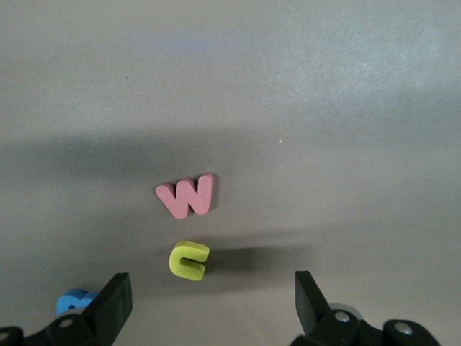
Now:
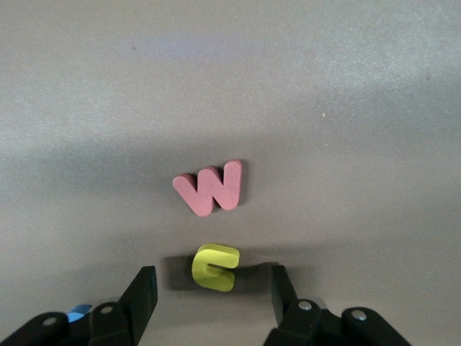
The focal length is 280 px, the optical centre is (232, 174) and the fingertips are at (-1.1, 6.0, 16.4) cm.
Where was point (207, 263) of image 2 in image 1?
[181, 257]
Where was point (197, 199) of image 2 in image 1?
[175, 204]
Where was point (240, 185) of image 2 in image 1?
[212, 195]
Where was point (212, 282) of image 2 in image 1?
[185, 272]
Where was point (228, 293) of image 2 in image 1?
[199, 281]
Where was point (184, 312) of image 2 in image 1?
[161, 296]
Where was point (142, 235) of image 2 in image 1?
[128, 231]
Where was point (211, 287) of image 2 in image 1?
[184, 277]
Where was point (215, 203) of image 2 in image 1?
[190, 209]
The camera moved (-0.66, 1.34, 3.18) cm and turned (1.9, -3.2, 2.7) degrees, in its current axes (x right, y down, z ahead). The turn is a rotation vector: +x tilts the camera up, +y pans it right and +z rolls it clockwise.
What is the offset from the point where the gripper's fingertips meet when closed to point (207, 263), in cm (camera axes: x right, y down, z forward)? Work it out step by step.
Same point in image 1: (181, 257)
Lens distortion: small
Corrected for the turn = (181, 257) rotated by (-1.9, 3.2, -2.7) degrees = (201, 268)
Shift in x = 201 − 207 = -6 px, too small to triangulate
Estimated depth ≈ 15.1 cm
Right of the camera = (x − centre x) × depth / focal length = (207 − 232) × 15.1 / 280 = -1.3 cm
Down from the camera = (y − centre y) × depth / focal length = (263 − 174) × 15.1 / 280 = 4.8 cm
From the fingertips = (right, down, depth) − fingertips = (-1.3, 4.8, 15.1) − (-1.1, 6.0, 16.4) = (-0.2, -1.2, -1.3) cm
Would closing now pinch that exact spot? maybe
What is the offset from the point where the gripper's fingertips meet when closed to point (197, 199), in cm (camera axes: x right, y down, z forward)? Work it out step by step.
Same point in image 1: (175, 204)
Lens distortion: small
Corrected for the turn = (175, 204) rotated by (-1.9, 3.2, -2.7) degrees = (193, 215)
Shift in y = 215 − 199 = 16 px
Pixels from centre = 215 − 174 = 41 px
Depth = (focal length × move down − pixels from centre × move ahead) / shift = (280 × 1.34 − 41 × 3.18) / 16 = (375.2 − 130.38) / 16 = 244.82 / 16 = 15.3 cm
Right of the camera = (x − centre x) × depth / focal length = (197 − 232) × 15.3 / 280 = -1.9 cm
Down from the camera = (y − centre y) × depth / focal length = (199 − 174) × 15.3 / 280 = 1.4 cm
From the fingertips = (right, down, depth) − fingertips = (-1.9, 1.4, 15.3) − (-1.1, 6.0, 16.4) = (-0.8, -4.6, -1.1) cm
Would closing now pinch that exact spot? no
